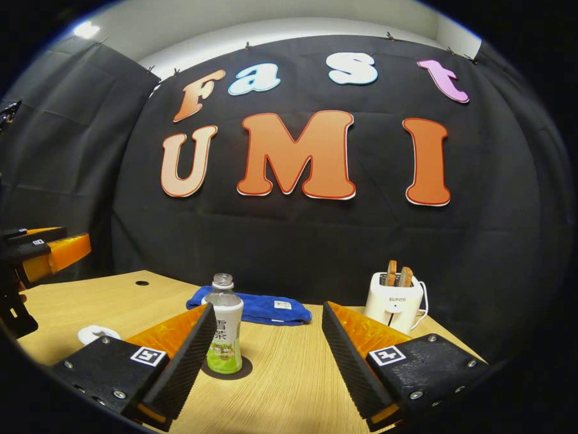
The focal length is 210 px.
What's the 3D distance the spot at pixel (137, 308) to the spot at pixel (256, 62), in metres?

about 1.177 meters

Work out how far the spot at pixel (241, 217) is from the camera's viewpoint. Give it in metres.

about 0.604 meters

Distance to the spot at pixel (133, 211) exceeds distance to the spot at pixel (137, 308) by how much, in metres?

about 0.369 meters

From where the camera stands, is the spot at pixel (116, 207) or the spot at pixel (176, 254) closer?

the spot at pixel (176, 254)

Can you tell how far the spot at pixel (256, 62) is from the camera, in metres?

about 0.692 meters

